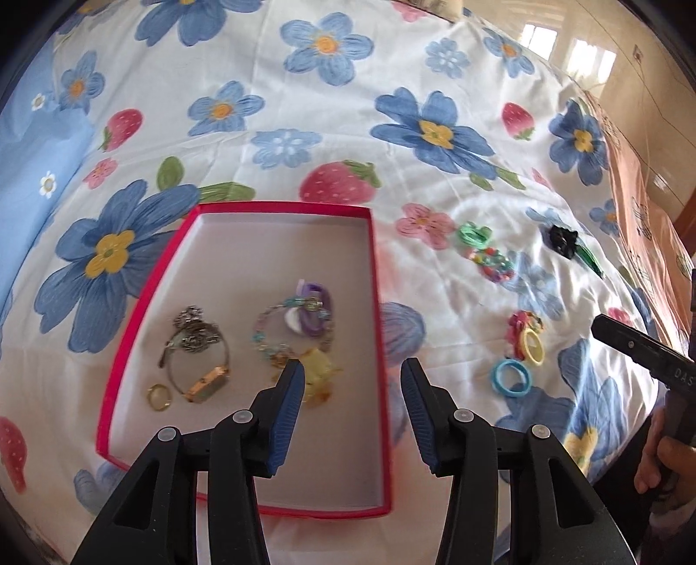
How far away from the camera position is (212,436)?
6.3 cm

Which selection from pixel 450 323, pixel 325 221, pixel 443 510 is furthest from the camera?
pixel 325 221

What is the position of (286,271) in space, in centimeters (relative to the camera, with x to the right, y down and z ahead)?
(-6.4, -2.5, 25.7)

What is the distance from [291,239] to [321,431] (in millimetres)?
199

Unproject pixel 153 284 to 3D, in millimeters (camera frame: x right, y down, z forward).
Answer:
(-189, -13, 203)

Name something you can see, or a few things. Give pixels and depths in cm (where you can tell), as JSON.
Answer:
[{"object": "bead bracelet", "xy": [270, 330]}, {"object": "watch", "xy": [204, 383], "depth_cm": 16.0}, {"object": "red-rimmed box", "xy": [376, 304], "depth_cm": 21.6}, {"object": "floor", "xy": [587, 57]}, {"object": "gold ring", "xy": [159, 396]}, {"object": "purple hair tie", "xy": [312, 329]}]

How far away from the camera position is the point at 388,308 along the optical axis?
0.242 m

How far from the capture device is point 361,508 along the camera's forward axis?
0.137m

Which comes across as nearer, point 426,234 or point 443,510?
point 443,510

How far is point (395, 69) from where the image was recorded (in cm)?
39.5

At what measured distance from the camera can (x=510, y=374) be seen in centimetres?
20.8

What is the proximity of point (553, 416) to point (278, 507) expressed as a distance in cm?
22.6

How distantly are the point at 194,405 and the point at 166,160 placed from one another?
1.273 feet

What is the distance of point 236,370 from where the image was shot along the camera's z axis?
0.190 metres

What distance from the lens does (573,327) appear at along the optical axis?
25.2cm

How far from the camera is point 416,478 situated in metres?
0.149

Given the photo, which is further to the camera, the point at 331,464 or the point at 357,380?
the point at 357,380

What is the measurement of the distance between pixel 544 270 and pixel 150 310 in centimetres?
47.4
